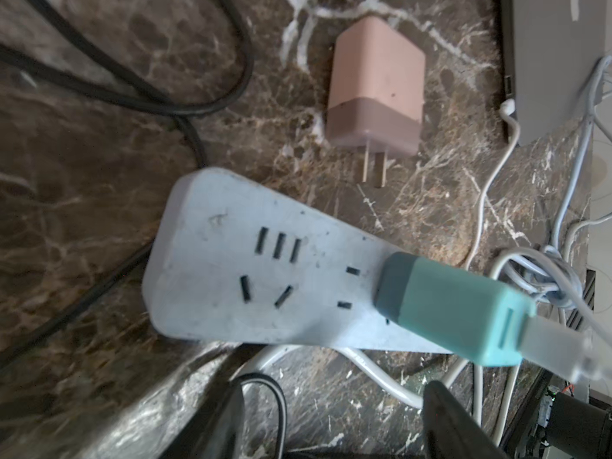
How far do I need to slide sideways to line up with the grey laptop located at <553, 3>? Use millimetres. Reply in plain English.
Taken left-right from the claw, the grey laptop located at <553, 3> is located 203 mm to the right.
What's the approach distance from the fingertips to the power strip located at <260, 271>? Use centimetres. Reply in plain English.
In the pointing direction, the distance still to close between the jaws and the power strip located at <260, 271> is 1.2 cm.
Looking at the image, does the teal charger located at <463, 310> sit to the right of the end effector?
yes
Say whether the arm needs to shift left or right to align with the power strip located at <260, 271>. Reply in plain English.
Compared with the jaws, the power strip located at <260, 271> is off to the left.
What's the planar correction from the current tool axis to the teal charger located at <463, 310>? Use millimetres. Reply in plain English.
Aligning the claw with the teal charger located at <463, 310> in the end effector's frame takes 43 mm to the right and 24 mm up.
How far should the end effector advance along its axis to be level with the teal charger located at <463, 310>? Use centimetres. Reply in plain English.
Moving straight along its axis, the tool tip reaches the level of the teal charger located at <463, 310> after 1.2 cm.
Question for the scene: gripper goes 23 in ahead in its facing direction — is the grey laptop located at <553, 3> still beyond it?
no
